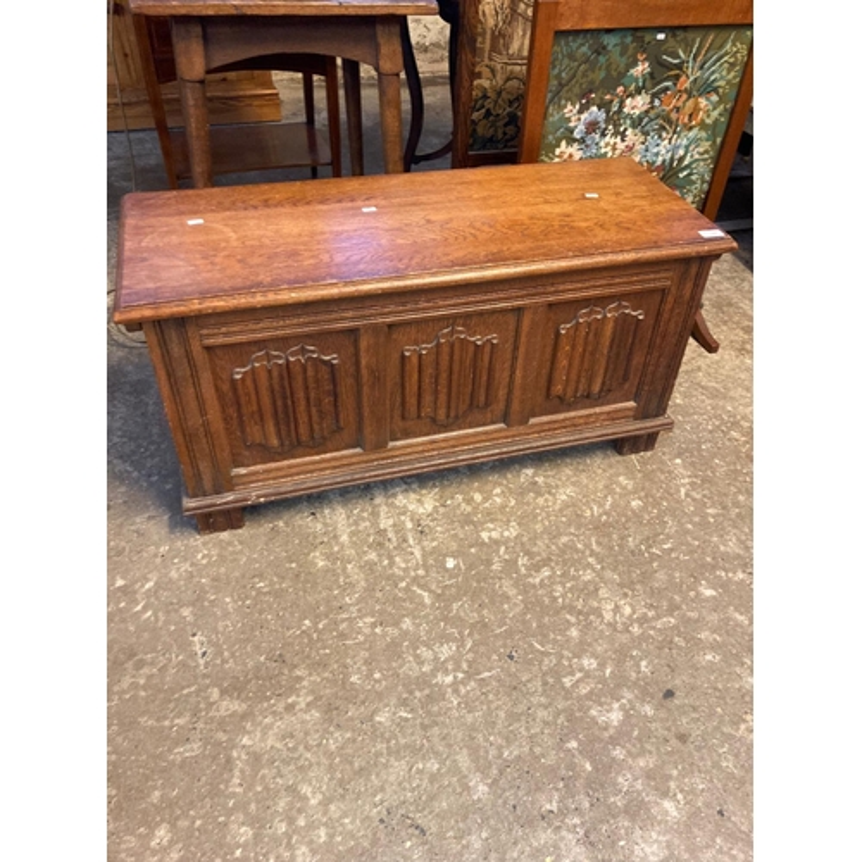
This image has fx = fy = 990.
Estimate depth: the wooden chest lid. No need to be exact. 6 ft
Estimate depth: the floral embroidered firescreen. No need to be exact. 7 ft
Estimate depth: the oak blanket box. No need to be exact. 6 ft
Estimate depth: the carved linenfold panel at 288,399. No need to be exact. 6 ft
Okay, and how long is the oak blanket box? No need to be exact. 4 ft
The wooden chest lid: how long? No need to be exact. 4 ft
